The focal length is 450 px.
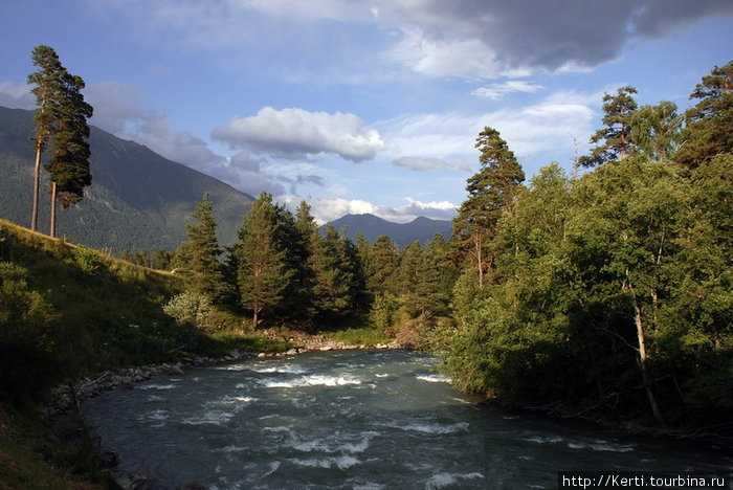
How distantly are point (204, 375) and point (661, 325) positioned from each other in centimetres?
3130

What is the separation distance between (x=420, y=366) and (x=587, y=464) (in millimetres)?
25807

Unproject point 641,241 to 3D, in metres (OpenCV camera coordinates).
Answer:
(12.50, -0.17, 20.38)

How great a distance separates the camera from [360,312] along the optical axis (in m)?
76.2

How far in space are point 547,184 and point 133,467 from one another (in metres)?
27.6

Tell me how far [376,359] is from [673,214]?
33842mm

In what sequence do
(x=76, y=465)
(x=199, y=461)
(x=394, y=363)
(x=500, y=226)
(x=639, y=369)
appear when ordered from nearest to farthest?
(x=76, y=465)
(x=199, y=461)
(x=639, y=369)
(x=500, y=226)
(x=394, y=363)

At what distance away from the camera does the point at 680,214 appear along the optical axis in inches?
766

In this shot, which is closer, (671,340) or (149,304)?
(671,340)

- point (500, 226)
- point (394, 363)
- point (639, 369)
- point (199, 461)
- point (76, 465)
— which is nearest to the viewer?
point (76, 465)

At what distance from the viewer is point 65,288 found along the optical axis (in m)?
40.7

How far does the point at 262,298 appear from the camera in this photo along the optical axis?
55.6 m

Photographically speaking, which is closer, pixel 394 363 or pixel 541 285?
pixel 541 285

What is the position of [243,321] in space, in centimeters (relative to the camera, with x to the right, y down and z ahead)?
(-1575, 985, 5734)

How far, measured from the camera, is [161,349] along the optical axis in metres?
39.3

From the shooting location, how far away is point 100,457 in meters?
15.5

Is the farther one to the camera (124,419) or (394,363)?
(394,363)

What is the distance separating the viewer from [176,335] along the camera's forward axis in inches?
1721

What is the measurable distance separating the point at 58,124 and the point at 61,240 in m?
12.2

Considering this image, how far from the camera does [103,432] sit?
20.2 metres

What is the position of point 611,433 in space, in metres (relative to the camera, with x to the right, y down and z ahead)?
(11.36, 8.78, 20.81)

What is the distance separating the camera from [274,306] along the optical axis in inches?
2276

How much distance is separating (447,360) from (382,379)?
876 cm
